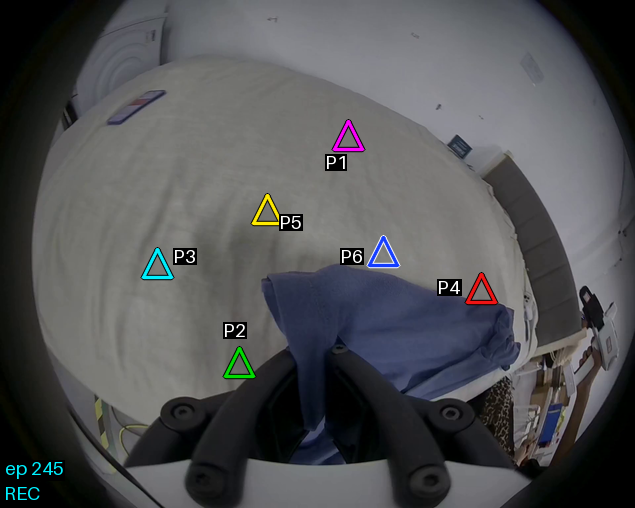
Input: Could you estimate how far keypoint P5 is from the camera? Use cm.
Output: approx. 21.4 cm
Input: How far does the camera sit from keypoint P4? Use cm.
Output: approx. 34.1 cm
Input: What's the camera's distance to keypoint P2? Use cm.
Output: approx. 14.2 cm
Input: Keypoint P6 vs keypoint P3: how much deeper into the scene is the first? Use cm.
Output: approx. 11.0 cm
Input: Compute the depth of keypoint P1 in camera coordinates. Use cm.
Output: approx. 36.2 cm
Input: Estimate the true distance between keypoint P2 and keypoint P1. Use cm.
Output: approx. 44.7 cm
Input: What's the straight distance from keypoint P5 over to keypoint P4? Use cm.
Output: approx. 49.7 cm
